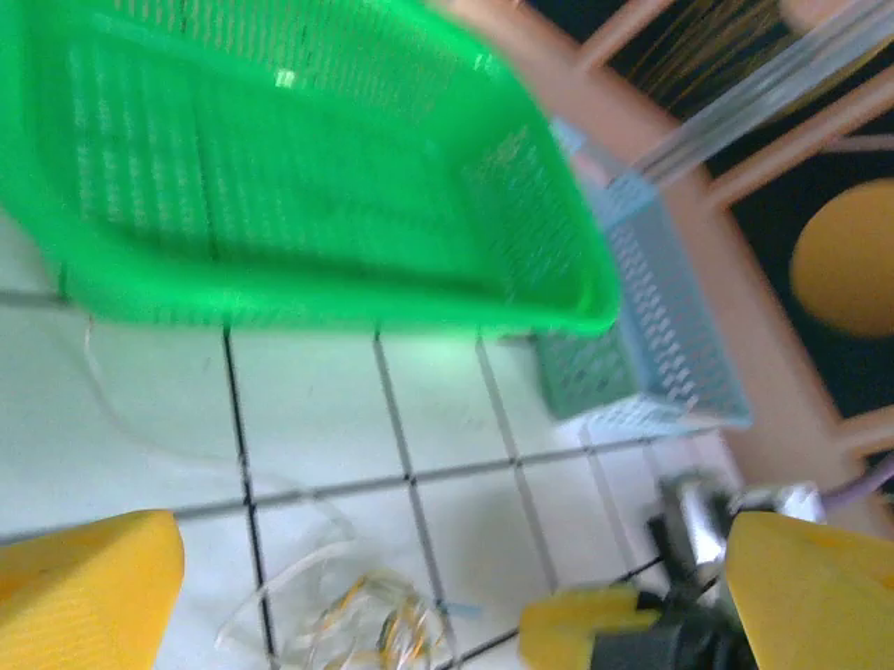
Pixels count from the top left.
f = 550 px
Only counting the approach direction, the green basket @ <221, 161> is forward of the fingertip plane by 10.9 in.
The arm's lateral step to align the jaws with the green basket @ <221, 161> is 5.5 in left.
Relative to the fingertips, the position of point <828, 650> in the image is lower.
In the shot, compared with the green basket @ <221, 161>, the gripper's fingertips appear lower.
